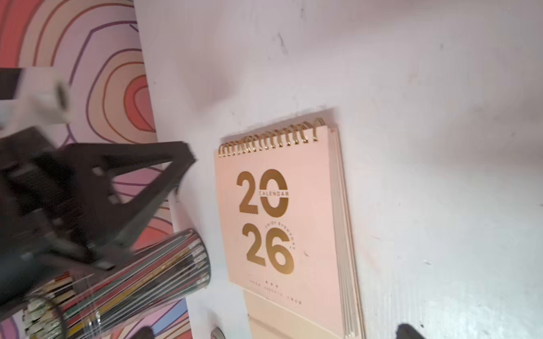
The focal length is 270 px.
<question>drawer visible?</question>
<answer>No.</answer>
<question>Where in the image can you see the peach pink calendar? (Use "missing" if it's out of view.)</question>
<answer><280, 238></answer>
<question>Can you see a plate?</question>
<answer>No.</answer>
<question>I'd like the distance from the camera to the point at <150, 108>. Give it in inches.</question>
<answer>20.5</answer>
